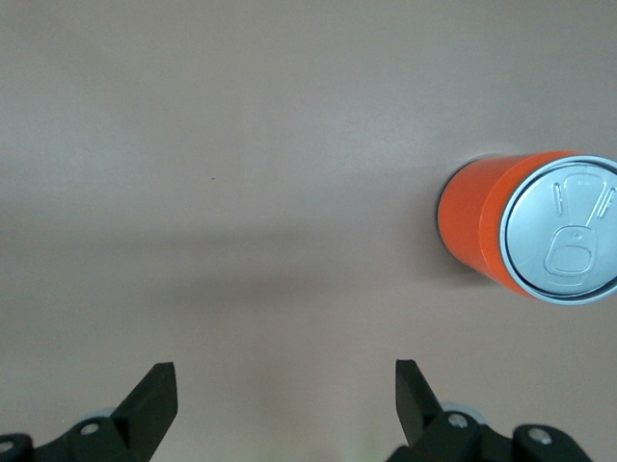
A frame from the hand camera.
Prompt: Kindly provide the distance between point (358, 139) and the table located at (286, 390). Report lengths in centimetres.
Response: 45.1 centimetres.

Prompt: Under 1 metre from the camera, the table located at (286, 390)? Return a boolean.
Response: True

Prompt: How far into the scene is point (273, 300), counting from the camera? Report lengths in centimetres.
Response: 63.6 centimetres.

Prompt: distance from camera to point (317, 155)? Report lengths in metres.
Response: 0.595 metres.

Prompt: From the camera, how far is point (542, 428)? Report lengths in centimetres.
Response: 10.1 centimetres.

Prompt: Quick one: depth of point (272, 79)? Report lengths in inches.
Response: 22.7 inches.

